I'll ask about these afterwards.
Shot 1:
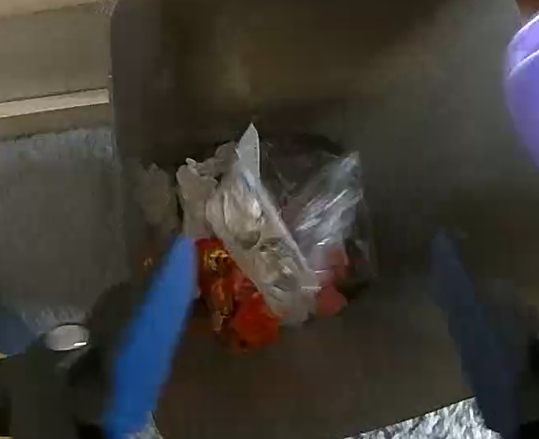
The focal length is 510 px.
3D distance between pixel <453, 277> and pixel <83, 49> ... 23.9 centimetres
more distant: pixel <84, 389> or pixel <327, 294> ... Pixel <327, 294>
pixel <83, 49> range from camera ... 26.2 centimetres
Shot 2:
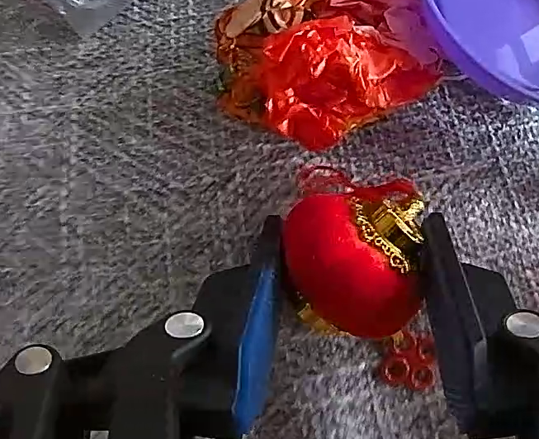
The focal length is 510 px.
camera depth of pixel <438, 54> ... 12.5 centimetres
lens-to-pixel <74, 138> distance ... 14.9 centimetres
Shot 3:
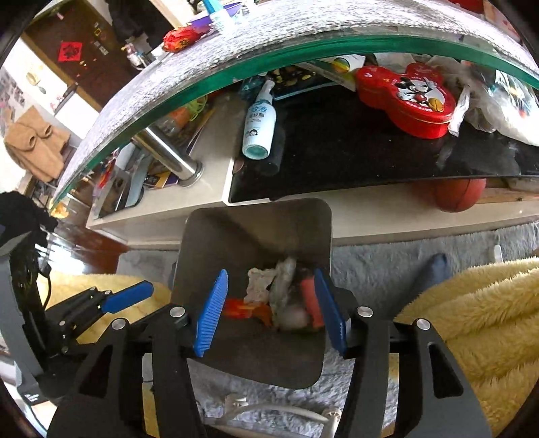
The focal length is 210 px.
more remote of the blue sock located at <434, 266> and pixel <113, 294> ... The blue sock located at <434, 266>
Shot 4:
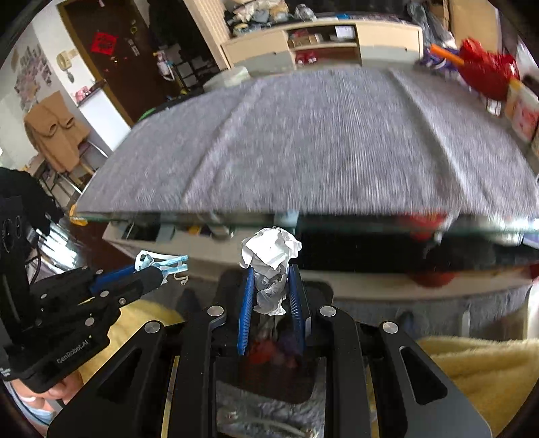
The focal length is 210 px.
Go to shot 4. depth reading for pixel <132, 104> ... 151.6 centimetres
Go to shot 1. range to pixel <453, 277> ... 10.3 centimetres
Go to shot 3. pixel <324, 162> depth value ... 24.8 centimetres
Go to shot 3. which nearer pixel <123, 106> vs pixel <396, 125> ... Pixel <123, 106>
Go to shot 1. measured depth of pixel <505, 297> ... 9.1 centimetres
